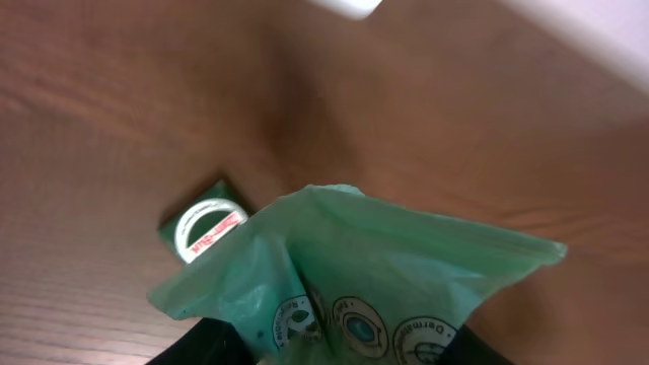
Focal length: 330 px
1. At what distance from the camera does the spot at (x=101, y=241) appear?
25.4 centimeters
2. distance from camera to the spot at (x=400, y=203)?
36.1 centimeters
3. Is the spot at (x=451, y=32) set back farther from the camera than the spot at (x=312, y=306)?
Yes
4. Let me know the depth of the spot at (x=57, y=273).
24.1 centimeters
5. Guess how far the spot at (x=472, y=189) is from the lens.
40.3 centimeters
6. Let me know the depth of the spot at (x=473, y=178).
40.5 centimeters
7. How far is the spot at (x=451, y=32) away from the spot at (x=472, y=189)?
20.0 centimeters
